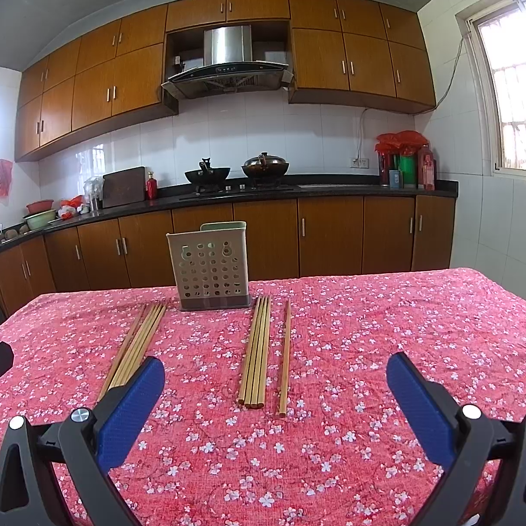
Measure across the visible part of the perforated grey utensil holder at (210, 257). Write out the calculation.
Physical size ≈ 12.8 cm
Edges: (173, 269), (247, 263)
Size in pixels = √((247 - 173)² + (269 - 263)²) = 74 px
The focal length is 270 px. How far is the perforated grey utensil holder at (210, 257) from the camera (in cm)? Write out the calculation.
Distance = focal length × physical size / size in pixels = 270 × 12.8 / 74 = 46.7 cm
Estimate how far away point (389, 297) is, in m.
0.480
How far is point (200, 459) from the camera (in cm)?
19.3
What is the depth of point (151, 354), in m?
0.338
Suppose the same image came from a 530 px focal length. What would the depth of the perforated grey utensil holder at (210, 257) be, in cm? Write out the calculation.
Distance = focal length × physical size / size in pixels = 530 × 12.8 / 74 = 91.7 cm
